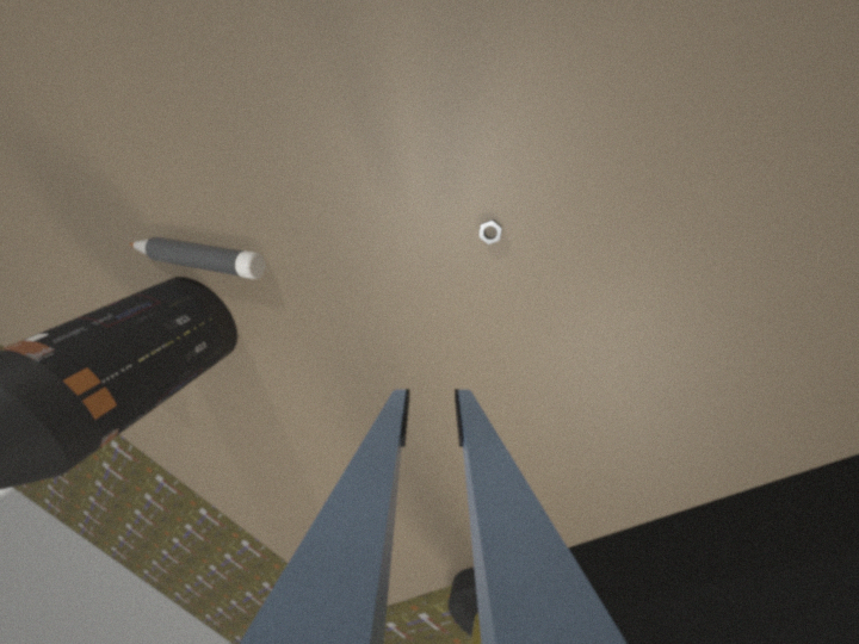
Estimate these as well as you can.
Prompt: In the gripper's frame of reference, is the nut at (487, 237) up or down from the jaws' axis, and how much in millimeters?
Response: up by 44

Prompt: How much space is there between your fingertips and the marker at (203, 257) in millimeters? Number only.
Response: 173

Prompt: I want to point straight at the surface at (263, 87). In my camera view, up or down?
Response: up

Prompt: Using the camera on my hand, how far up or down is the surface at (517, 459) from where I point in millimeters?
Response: down by 102

